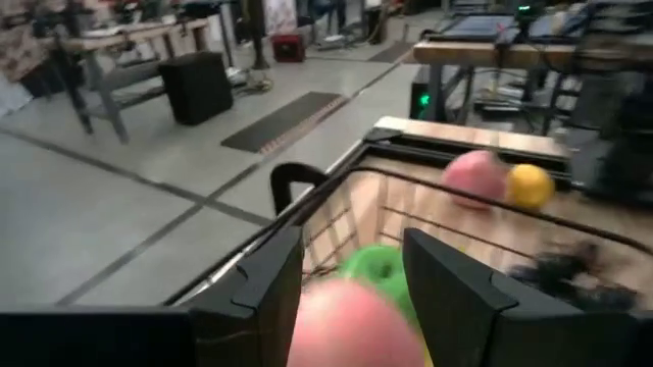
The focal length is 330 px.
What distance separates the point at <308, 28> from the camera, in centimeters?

484.4 cm

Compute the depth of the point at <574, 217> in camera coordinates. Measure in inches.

15.8 in

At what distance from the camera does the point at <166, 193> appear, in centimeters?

210.0 cm

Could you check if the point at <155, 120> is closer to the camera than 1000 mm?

no

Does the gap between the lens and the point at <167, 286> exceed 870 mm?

yes

